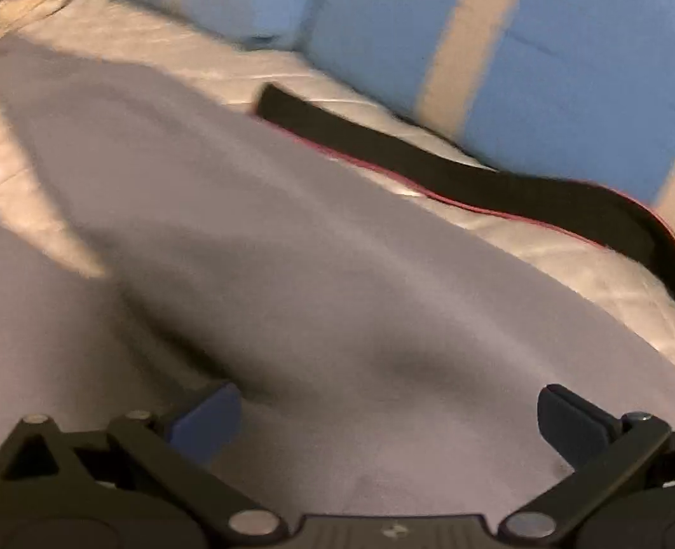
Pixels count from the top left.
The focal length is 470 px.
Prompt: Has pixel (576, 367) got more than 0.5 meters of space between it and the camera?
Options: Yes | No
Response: No

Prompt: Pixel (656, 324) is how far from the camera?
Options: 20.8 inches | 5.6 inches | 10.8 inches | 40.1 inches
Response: 10.8 inches

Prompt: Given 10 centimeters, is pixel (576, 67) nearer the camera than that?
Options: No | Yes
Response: No

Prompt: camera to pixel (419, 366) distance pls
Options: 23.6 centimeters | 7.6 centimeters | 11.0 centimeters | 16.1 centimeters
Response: 23.6 centimeters

